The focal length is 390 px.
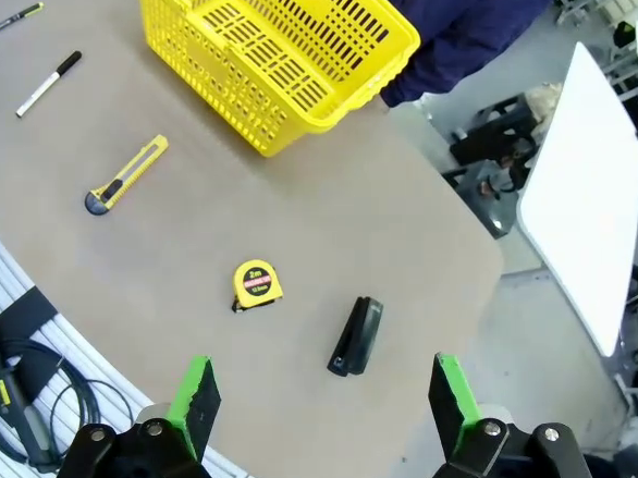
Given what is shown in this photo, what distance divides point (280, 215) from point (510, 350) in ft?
6.374

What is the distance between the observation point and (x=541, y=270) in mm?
1010

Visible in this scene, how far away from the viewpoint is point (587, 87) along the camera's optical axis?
1.193 metres

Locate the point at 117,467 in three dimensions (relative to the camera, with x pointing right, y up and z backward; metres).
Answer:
(-0.051, -0.058, -0.079)

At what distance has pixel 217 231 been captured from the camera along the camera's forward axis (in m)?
0.529

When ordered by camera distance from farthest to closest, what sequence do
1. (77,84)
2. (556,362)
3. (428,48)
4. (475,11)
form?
(556,362) → (428,48) → (475,11) → (77,84)

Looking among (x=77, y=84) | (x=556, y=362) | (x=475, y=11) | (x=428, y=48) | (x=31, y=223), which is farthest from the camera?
(x=556, y=362)

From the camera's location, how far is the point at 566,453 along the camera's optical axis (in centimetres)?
7.3

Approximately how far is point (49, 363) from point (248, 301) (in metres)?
0.352

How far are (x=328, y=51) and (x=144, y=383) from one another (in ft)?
1.845

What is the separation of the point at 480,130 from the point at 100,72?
189.8 centimetres

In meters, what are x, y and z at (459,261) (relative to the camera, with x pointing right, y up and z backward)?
(0.259, -0.042, -0.694)

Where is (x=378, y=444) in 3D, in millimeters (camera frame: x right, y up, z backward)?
(93, -323, -559)

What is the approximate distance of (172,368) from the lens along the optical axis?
46.8 centimetres

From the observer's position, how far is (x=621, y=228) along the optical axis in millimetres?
1071

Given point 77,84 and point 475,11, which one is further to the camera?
point 475,11

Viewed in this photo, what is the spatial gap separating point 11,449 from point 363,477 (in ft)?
1.922

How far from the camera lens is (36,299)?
513mm

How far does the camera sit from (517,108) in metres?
1.811

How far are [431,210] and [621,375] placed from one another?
3294 mm

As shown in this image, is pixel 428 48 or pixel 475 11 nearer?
pixel 475 11

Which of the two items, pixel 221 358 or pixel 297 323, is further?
pixel 297 323

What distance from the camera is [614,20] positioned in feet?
11.896
